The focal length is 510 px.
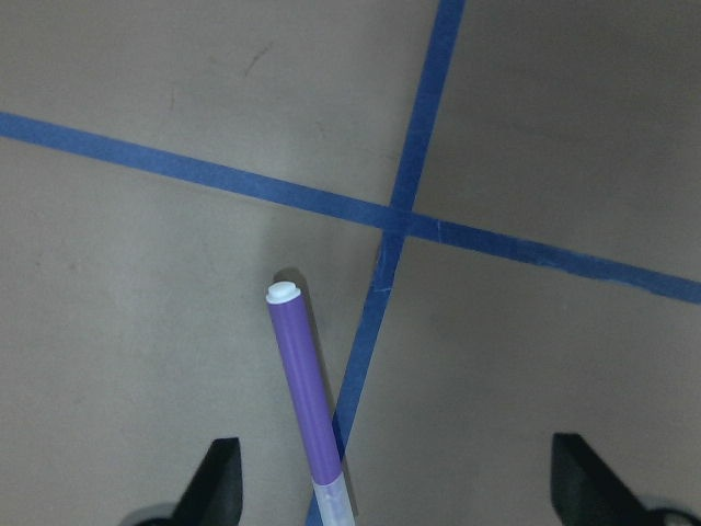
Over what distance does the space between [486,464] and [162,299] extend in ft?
0.573

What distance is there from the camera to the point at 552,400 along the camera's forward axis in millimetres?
243

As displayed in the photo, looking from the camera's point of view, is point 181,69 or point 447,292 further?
point 447,292

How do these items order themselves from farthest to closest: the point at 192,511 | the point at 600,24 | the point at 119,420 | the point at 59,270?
the point at 119,420 → the point at 59,270 → the point at 600,24 → the point at 192,511

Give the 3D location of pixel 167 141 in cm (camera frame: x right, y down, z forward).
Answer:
(-7.6, -5.0, 20.8)

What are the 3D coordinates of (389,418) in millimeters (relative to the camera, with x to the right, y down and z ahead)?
(17, 74, 244)

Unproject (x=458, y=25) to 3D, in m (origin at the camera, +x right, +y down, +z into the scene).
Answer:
(0.041, -0.093, 0.198)

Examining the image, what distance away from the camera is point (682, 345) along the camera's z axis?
237mm

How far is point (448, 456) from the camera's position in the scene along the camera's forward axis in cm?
25.1

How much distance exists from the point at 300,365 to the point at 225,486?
0.318ft

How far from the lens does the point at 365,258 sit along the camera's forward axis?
22.3 centimetres

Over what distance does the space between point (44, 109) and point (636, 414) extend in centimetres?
29.8

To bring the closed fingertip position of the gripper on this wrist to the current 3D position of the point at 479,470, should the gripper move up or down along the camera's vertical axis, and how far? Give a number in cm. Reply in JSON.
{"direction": "down", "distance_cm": 4.5}

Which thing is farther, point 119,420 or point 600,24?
point 119,420

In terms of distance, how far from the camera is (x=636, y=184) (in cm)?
21.6

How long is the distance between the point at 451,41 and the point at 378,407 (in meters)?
0.164

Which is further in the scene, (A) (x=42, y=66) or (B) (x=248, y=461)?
(B) (x=248, y=461)

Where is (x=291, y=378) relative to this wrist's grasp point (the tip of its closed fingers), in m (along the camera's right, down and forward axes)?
(-0.040, -0.007, 0.067)

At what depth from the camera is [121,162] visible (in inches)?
8.26

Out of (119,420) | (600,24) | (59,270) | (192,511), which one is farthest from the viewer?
(119,420)

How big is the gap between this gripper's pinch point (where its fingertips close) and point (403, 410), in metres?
0.085

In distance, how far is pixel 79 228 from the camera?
0.217 m

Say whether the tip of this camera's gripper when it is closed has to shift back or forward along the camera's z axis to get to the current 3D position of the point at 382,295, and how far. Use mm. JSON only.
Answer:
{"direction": "forward", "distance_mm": 67}

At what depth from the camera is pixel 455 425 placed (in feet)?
0.808

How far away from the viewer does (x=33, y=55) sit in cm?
19.8

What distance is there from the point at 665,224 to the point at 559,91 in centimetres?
7.6

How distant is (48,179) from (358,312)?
0.143m
